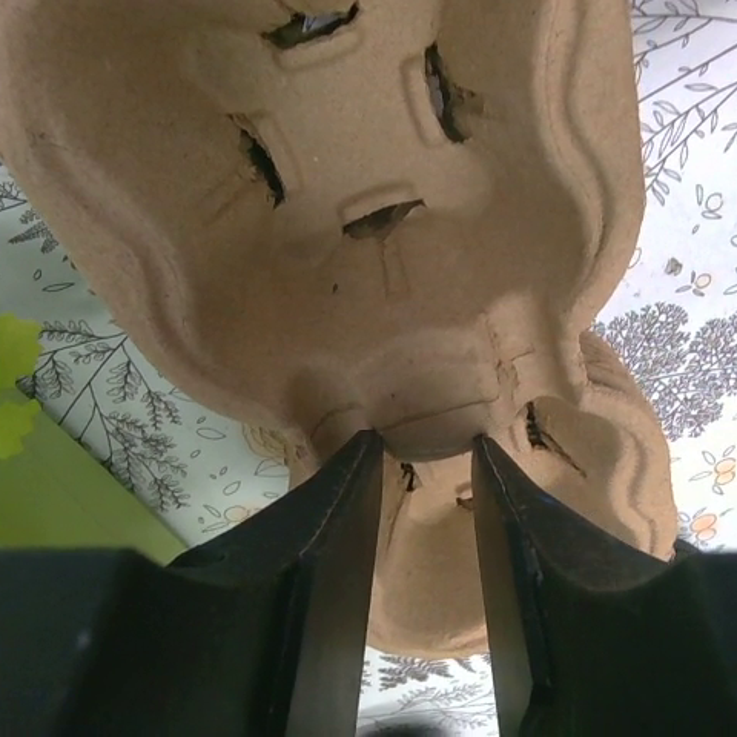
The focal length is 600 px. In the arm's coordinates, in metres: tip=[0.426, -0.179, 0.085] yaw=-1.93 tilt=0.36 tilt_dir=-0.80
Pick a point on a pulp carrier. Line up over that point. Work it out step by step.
Pulp carrier: at (304, 200)
Where the gripper would land: (426, 446)
Offset right in the picture: about -0.024 m
Offset up in the picture: about 0.053 m
Picture right, in the arm's axes = (cos(yaw), sin(yaw)) = (cos(-1.93), sin(-1.93)) = (-0.352, -0.936)
Picture up, in the arm's axes = (-sin(yaw), cos(yaw)) = (0.936, -0.352)
Move = offset right * picture right + offset up * picture up = -0.024 * (-0.352, -0.936) + 0.053 * (0.936, -0.352) = (0.058, 0.004) m
New position = tip + move = (0.426, -0.179) + (0.058, 0.004) = (0.484, -0.175) m
Distance to move = sqrt(0.058^2 + 0.004^2) = 0.058 m
Already lined up (within 0.02 m)? 0.058 >= 0.02, so no
